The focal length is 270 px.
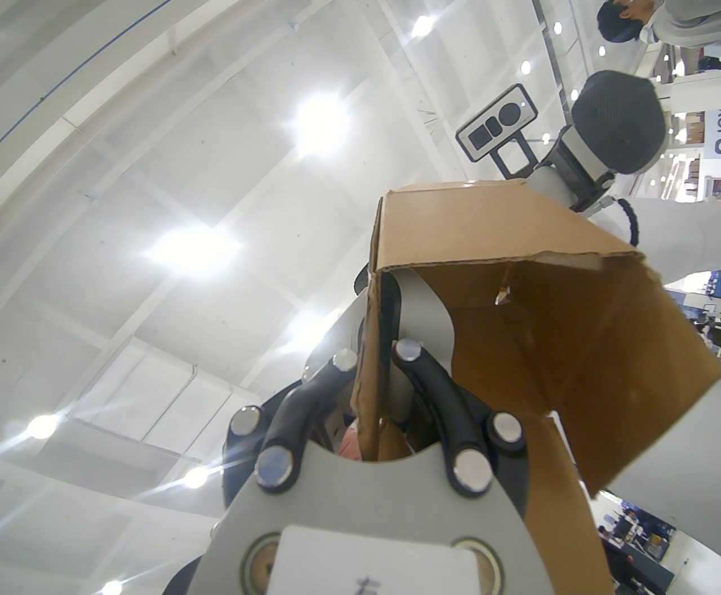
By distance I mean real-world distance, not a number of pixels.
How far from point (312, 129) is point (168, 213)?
2328 millimetres

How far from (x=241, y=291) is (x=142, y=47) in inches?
127.37

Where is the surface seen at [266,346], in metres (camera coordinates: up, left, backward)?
(-1.113, 1.882, -4.815)

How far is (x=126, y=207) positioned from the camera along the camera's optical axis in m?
3.262

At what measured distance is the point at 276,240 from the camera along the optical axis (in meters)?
4.171

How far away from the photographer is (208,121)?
3.381 meters

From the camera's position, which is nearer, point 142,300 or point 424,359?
point 424,359

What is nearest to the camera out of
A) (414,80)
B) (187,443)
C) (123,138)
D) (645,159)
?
(645,159)

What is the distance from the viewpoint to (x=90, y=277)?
11.245ft

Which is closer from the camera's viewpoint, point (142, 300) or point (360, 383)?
point (360, 383)

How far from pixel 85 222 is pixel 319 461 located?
4781 millimetres

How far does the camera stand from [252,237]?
408.2 cm

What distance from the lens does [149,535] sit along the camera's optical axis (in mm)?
4399

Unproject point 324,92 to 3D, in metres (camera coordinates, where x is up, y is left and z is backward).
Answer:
(2.665, 0.643, -3.645)

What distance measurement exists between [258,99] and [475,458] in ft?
14.756

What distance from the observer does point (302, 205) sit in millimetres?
4066

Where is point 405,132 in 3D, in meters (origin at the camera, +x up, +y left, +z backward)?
(2.265, -0.522, -3.984)

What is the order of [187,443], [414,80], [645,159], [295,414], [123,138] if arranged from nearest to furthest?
[295,414] < [645,159] < [123,138] < [414,80] < [187,443]

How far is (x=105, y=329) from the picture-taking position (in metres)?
3.879

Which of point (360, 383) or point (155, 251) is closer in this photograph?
point (360, 383)

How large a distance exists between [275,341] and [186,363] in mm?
1706

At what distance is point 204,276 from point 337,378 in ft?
15.948

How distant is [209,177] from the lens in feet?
11.951
